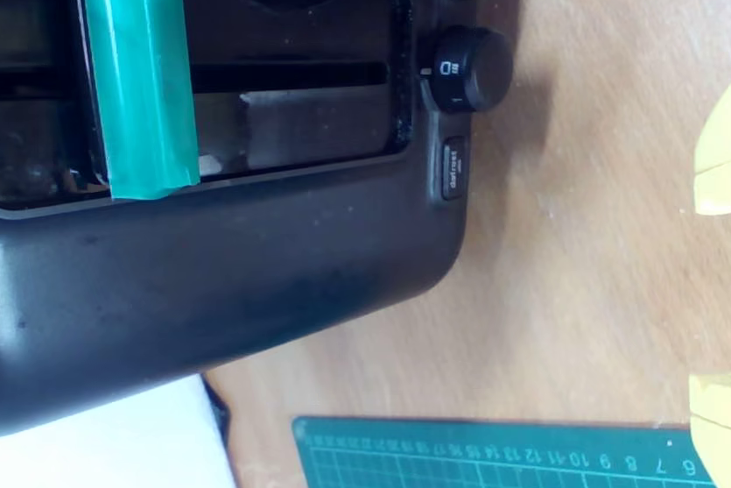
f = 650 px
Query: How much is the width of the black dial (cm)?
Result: 3.5 cm
